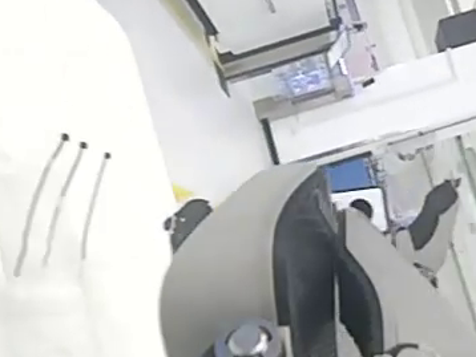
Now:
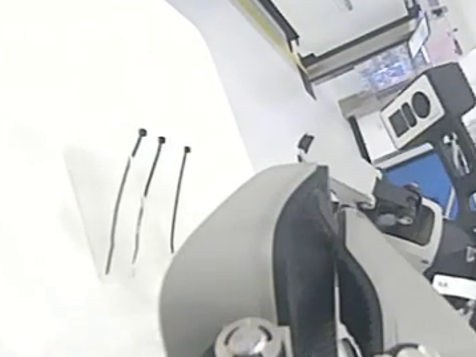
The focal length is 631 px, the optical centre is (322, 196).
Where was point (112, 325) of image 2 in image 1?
[14, 329]
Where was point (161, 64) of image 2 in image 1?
[80, 62]
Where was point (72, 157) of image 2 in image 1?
out of view
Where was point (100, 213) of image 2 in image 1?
[10, 214]
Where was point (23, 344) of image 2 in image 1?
out of view
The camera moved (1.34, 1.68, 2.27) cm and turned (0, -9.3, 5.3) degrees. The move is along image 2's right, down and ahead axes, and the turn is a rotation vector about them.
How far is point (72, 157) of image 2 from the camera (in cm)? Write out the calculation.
Same point in image 1: out of view, so can't triangulate
Depth by eye: about 42.3 cm
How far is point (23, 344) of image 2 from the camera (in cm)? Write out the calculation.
Same point in image 1: out of view, so can't triangulate
Depth by eye: about 32.2 cm
